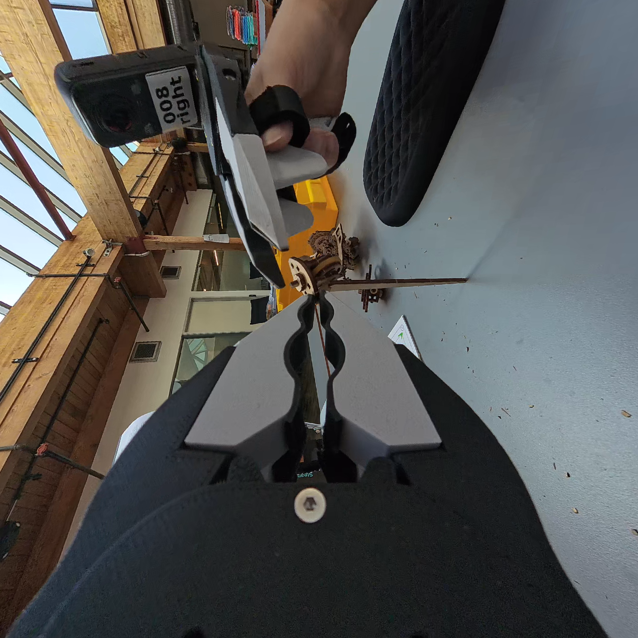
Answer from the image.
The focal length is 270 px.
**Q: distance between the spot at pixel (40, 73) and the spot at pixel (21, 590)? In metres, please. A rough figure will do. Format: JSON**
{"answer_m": 5.4}

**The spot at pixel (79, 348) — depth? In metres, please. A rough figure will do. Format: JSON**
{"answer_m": 3.8}

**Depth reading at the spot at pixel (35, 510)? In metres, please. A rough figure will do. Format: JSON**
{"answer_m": 2.9}

